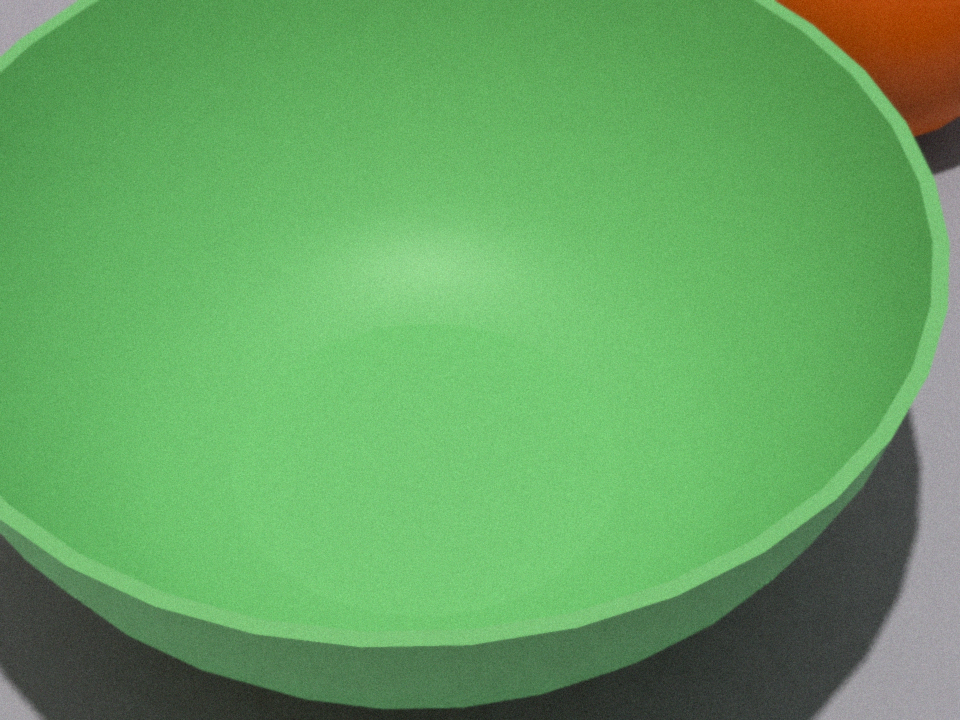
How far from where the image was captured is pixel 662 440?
0.47 m

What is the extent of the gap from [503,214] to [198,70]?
0.07 m

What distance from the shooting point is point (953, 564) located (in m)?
0.45

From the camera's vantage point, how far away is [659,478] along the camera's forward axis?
0.46 metres

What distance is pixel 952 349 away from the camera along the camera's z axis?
493mm

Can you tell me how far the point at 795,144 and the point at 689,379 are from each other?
0.05 meters

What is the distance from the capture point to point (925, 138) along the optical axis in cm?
54.1

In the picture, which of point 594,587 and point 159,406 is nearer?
point 594,587

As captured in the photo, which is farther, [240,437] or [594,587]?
[240,437]

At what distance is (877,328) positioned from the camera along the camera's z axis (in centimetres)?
43.1

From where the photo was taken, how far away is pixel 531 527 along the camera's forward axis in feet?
1.49

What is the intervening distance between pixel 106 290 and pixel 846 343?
5.93 inches

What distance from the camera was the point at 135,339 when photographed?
47.4 centimetres

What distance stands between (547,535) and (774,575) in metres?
0.07

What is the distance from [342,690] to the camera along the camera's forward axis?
37.3 centimetres

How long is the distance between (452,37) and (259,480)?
0.11 m

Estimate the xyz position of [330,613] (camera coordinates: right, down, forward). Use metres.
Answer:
(-0.028, 0.048, 0.439)

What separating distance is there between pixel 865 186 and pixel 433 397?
10.0 cm

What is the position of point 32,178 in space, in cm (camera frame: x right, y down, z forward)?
(-8.9, -3.6, 46.1)

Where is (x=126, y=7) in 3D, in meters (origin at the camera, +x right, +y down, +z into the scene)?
(-0.072, -0.072, 0.470)
